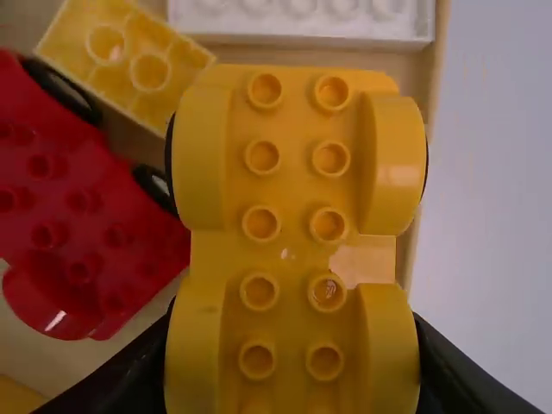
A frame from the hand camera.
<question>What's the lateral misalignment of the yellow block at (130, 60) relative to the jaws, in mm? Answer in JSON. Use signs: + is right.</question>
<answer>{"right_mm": -50}</answer>
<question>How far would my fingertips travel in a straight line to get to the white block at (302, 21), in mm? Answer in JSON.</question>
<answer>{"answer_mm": 109}</answer>
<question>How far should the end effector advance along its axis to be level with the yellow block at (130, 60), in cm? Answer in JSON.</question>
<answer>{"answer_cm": 5.0}</answer>
